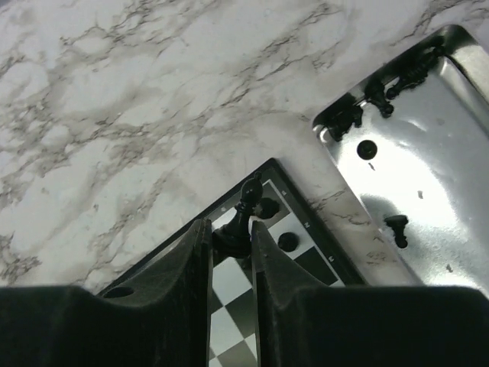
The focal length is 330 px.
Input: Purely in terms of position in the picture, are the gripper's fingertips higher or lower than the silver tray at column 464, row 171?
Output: lower
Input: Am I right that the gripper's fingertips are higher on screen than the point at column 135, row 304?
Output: yes
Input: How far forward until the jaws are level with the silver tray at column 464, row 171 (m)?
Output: 0.080
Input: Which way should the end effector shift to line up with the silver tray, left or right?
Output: right
